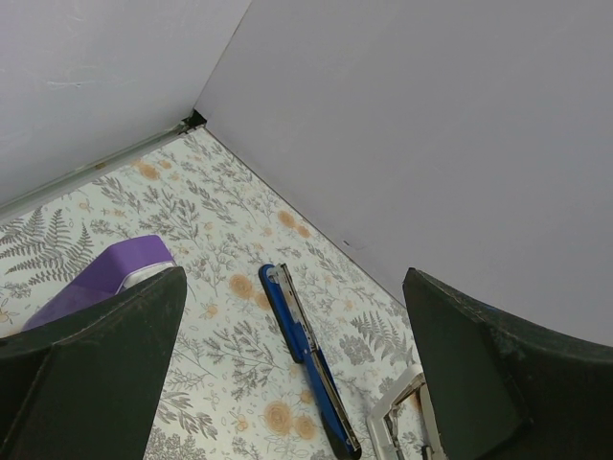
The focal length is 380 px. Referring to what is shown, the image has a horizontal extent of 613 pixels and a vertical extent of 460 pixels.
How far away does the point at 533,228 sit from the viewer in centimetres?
64.1

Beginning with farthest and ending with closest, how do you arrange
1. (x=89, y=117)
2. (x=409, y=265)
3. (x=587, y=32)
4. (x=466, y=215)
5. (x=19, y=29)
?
(x=409, y=265) > (x=466, y=215) > (x=587, y=32) > (x=89, y=117) > (x=19, y=29)

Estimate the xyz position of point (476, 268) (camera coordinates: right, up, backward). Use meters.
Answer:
(0.338, -0.067, -0.712)

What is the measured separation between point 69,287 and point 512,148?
62.9 centimetres

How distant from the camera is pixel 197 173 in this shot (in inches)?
24.85

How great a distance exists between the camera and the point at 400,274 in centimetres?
76.0

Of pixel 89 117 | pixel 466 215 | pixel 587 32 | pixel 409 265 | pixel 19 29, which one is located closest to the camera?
pixel 19 29

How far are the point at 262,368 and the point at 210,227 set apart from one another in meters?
0.223

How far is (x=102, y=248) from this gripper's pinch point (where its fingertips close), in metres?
0.380

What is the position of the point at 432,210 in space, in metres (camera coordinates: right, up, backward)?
(0.244, 0.042, -0.686)

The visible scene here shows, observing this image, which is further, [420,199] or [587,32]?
[420,199]

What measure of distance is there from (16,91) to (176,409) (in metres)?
0.344

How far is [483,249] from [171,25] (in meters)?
0.620

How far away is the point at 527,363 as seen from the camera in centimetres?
7.1

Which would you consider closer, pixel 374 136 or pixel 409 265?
pixel 374 136

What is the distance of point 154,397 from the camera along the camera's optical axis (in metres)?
0.119

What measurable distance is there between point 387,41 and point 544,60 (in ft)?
0.740

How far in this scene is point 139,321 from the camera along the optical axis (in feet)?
0.351

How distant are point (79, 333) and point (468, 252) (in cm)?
72.0

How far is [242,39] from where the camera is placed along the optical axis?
643 millimetres

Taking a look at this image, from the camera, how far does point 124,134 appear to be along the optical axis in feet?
1.876

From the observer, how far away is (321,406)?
49.2 cm

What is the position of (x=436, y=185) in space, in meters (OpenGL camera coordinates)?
(0.243, 0.085, -0.662)

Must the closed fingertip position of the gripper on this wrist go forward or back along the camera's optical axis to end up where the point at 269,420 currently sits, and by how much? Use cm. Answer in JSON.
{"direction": "forward", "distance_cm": 29.8}

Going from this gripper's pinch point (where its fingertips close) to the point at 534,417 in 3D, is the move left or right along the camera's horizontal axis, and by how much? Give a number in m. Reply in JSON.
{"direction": "right", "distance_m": 0.045}

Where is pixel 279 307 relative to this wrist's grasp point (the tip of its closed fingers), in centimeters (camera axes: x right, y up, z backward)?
(-2.8, -9.0, -40.3)

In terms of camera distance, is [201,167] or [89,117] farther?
[201,167]
